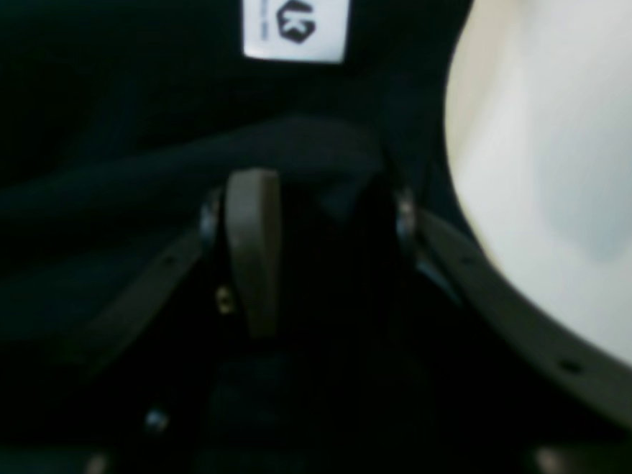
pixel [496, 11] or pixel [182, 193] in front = pixel [182, 193]
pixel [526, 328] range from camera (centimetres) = 6.3
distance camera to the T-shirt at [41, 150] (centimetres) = 13.0
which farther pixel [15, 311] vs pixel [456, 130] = pixel [456, 130]
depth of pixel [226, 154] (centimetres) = 12.7
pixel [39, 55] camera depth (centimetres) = 12.6
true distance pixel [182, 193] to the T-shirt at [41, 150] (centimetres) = 5.0
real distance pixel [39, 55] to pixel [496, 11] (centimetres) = 16.6
